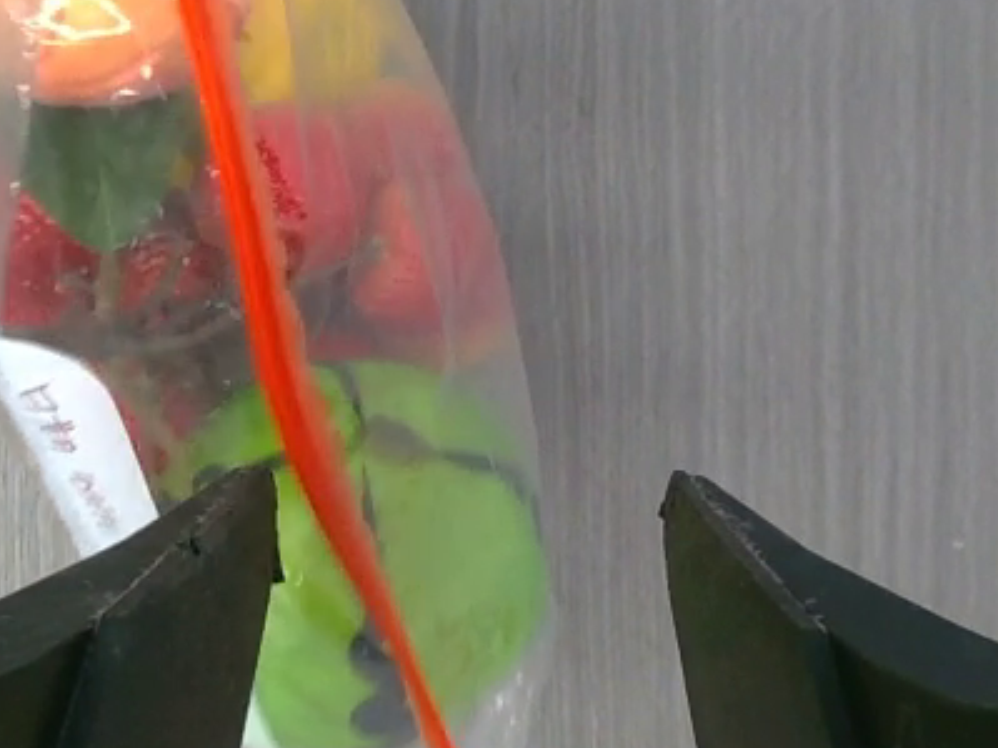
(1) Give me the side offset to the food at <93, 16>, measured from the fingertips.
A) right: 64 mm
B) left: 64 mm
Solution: B)
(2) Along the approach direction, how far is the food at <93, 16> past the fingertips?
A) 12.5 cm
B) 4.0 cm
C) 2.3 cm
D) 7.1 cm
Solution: D)
